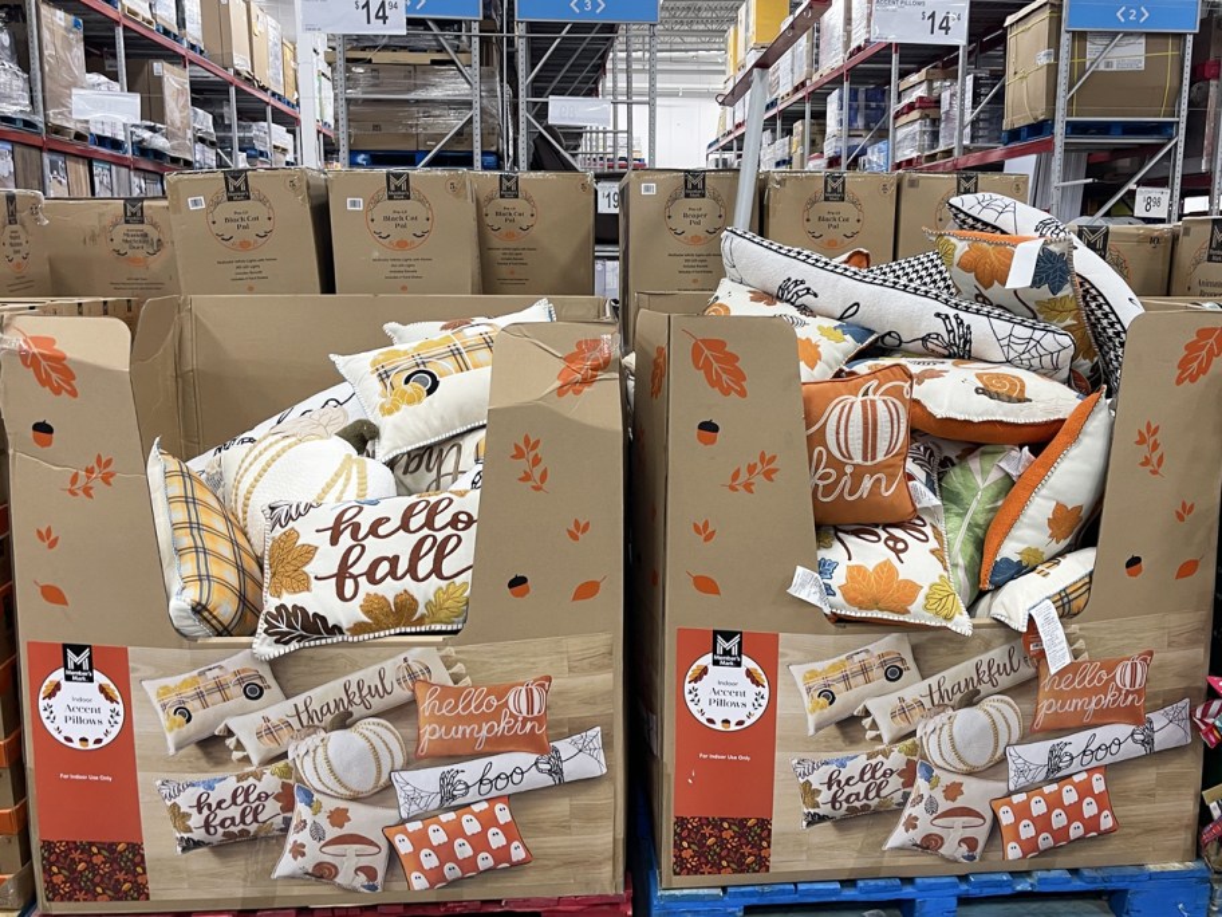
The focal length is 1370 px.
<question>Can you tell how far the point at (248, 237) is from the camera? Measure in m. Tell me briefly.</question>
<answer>It's about 4.36 metres away.</answer>
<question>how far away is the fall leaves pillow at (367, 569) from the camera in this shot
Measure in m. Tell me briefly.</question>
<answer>2.68 metres, roughly.</answer>
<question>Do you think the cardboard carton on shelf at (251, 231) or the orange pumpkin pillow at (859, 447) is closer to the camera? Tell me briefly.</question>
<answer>The nearer one is the orange pumpkin pillow.</answer>
